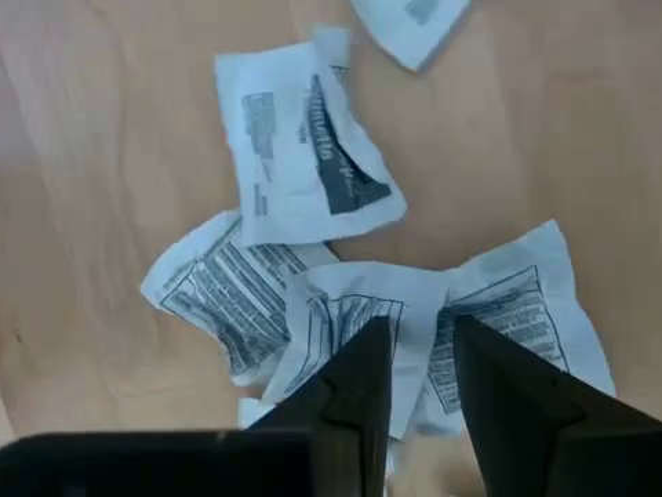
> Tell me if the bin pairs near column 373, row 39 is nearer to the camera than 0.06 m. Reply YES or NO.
No bin pairs in view, so I can't say.
